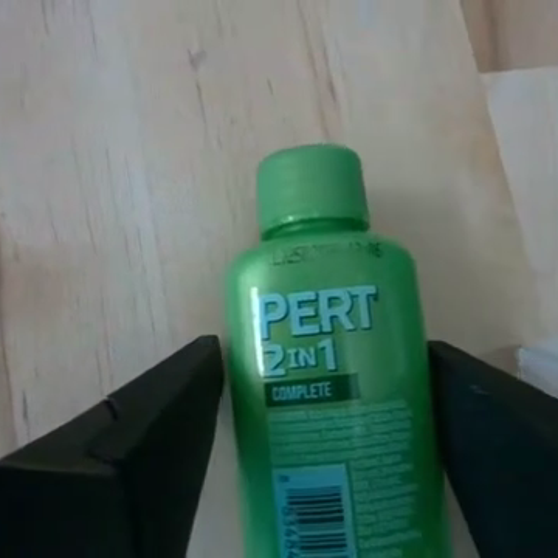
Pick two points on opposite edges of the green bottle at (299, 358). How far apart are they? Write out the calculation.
Actual span ~ 3.4 cm
Edges: (230, 364), (426, 347)
Span in pixels = sqrt((426 - 230)**2 + (364 - 347)**2) = 197 px
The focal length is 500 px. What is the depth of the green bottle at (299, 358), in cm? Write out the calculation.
Depth = focal length * actual span / span in pixels = 500 * 3.4 / 197 = 8.6 cm
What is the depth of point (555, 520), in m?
0.062
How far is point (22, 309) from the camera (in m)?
0.101
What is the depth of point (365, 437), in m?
0.080
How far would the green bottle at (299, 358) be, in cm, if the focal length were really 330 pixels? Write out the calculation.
Depth = focal length * actual span / span in pixels = 330 * 3.4 / 197 = 5.7 cm
